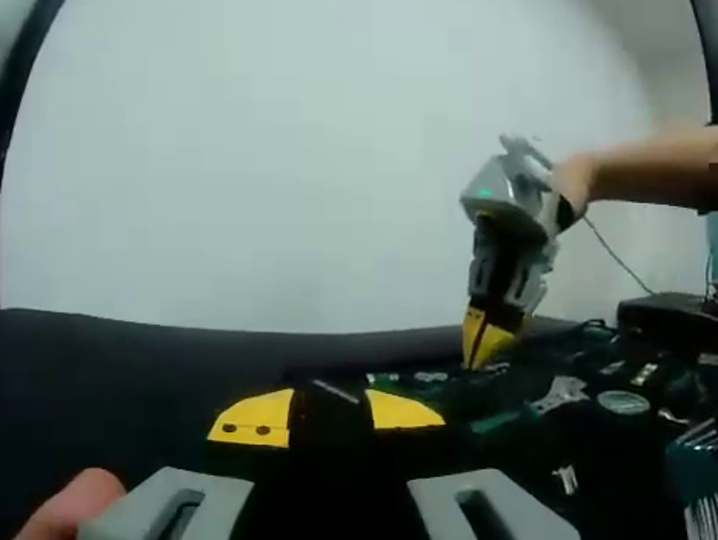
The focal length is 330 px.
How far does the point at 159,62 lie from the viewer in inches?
14.84

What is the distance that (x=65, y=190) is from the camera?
342 millimetres

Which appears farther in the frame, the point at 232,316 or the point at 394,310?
the point at 394,310

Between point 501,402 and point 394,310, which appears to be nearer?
point 501,402

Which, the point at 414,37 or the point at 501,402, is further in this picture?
the point at 414,37

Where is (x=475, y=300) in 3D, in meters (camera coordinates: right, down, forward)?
(0.109, 0.029, 0.290)

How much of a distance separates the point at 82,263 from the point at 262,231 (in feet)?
1.00

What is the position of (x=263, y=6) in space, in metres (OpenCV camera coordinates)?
(-0.162, -0.474, 0.429)

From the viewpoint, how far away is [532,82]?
0.71 meters

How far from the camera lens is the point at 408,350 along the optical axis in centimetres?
42.8

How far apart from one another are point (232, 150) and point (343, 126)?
0.632 ft

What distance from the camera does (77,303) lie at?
1.216ft

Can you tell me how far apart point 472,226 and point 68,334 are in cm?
73.7

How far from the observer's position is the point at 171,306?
0.44 m

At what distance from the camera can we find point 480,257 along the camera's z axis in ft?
0.96

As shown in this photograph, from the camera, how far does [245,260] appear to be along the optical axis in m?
0.48

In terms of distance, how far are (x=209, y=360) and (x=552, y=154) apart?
936 millimetres

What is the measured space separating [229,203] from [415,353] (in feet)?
1.13

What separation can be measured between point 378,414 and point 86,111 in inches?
22.88

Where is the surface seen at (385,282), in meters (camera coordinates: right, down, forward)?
(0.047, 0.022, 0.588)

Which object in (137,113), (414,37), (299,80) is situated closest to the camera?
(137,113)

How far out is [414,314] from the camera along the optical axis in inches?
24.53

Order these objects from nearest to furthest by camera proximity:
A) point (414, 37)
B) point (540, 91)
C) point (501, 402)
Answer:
point (501, 402) < point (414, 37) < point (540, 91)
